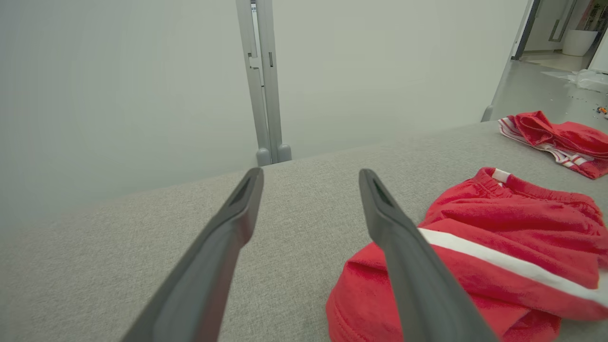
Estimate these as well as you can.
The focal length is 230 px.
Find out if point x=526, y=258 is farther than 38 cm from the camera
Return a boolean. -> false
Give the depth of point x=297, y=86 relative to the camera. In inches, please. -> 25.1 in, roughly.
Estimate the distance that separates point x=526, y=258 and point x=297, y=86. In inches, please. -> I'd say 22.9 in.
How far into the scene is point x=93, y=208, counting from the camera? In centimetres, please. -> Approximately 31.0 cm.
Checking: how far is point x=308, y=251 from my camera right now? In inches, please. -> I'd estimate 9.1 in.
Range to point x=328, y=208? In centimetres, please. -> Maybe 28.1 cm.
